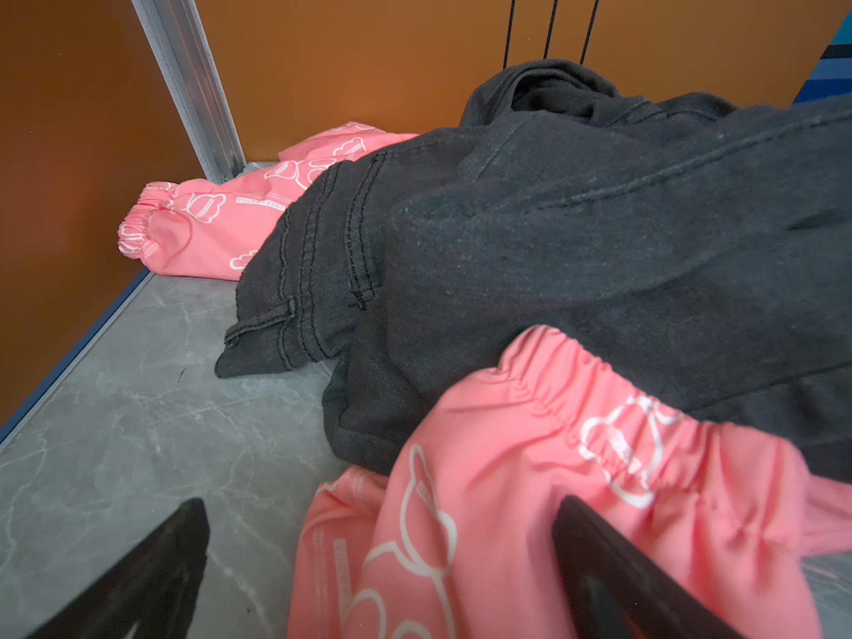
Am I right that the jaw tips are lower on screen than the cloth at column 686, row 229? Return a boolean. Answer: True.
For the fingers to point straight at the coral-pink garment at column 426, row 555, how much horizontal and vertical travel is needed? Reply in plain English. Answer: To line the gripper up with the coral-pink garment at column 426, row 555, it should move 1.1 cm to the right and 0.6 cm down.
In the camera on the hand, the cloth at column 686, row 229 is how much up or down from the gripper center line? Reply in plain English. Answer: For the arm to point straight at the cloth at column 686, row 229, its up/down shift in the gripper's own frame is 5.8 cm up.
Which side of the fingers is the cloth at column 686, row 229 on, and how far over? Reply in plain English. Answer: The lateral move that lines the hand up with the cloth at column 686, row 229 is 10.0 cm to the right.
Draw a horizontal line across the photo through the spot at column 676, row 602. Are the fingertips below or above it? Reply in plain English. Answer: The fingertips appear above the spot at column 676, row 602 in the photo.
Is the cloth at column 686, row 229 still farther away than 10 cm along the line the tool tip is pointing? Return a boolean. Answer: false
